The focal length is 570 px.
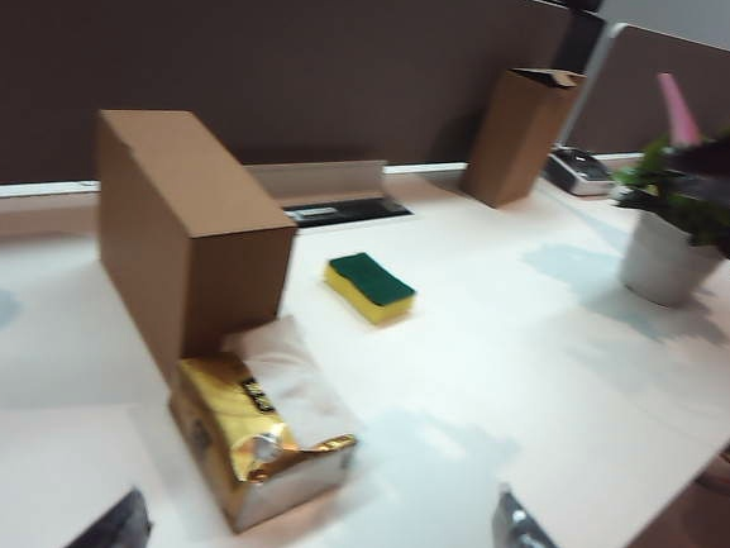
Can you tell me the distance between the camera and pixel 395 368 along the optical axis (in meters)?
0.63

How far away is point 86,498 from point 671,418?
632 mm

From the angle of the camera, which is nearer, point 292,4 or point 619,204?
point 292,4

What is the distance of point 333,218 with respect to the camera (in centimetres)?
89.1

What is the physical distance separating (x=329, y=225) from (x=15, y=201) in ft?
1.32

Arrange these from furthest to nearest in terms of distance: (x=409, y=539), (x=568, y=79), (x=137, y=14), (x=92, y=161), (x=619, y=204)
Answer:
(x=568, y=79) → (x=619, y=204) → (x=92, y=161) → (x=137, y=14) → (x=409, y=539)

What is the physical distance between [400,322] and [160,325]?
298 millimetres

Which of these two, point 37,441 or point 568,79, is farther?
point 568,79

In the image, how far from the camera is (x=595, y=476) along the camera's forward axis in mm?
573

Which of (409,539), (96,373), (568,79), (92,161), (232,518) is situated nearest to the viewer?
(232,518)

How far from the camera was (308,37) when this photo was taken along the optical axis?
0.81m

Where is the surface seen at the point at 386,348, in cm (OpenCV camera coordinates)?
(2.5, 8.6, 65.5)

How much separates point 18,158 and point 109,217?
0.18 meters

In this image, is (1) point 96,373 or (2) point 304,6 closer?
(1) point 96,373

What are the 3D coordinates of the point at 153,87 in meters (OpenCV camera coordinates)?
(-0.261, -0.230, 0.722)

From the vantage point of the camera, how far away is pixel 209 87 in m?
0.77

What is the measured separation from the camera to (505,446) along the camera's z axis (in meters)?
0.57

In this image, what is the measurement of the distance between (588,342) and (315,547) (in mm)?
506

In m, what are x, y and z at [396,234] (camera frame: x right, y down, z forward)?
(0.050, -0.062, 0.903)

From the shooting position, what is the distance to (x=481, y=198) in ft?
3.67

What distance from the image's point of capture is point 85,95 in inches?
26.82

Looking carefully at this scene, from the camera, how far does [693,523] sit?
166.1 centimetres

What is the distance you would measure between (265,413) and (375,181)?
2.098 ft
